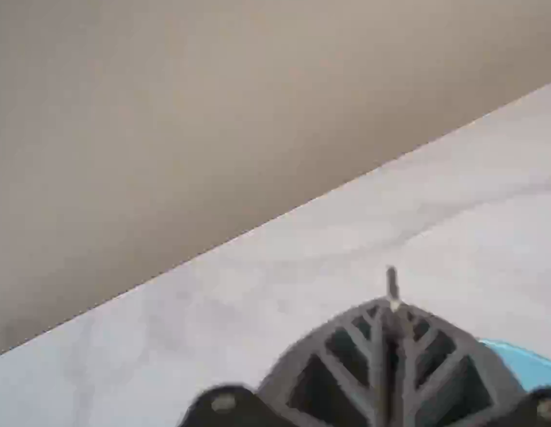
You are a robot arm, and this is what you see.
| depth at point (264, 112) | 91 cm. |
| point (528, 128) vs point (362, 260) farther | Point (528, 128). |
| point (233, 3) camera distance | 85 cm. |
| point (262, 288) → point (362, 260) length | 13 cm. |
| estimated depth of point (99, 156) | 97 cm. |
